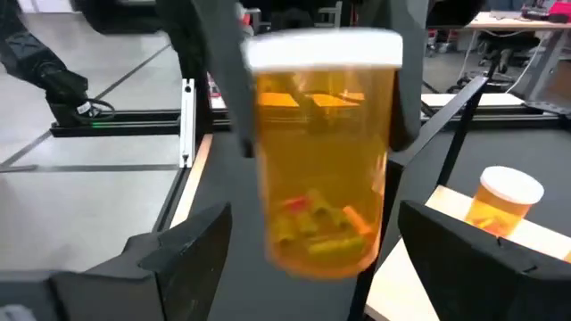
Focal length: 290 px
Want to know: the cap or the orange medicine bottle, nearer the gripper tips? The orange medicine bottle.
